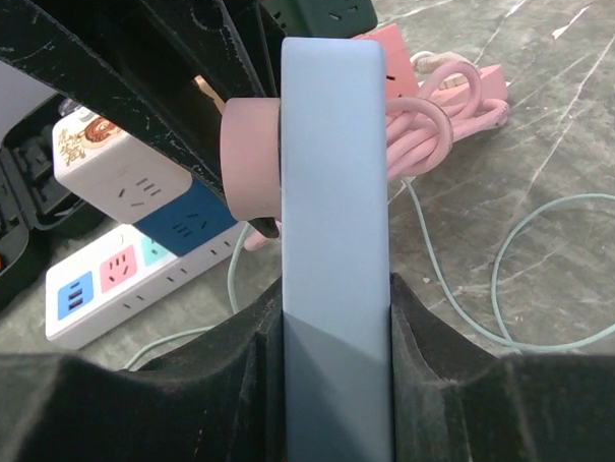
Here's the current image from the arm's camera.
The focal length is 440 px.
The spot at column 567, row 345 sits 0.237 m from the camera.
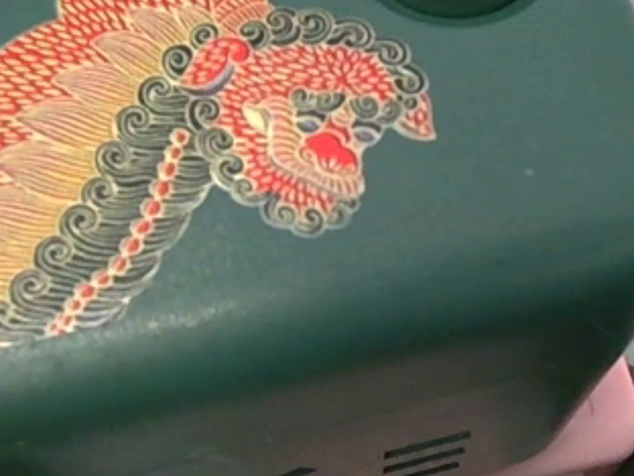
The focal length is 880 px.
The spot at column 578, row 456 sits 0.111 m from the camera.
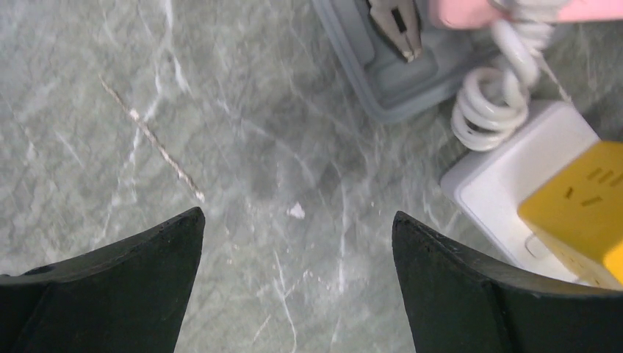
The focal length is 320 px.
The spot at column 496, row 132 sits 0.170 m from the camera.
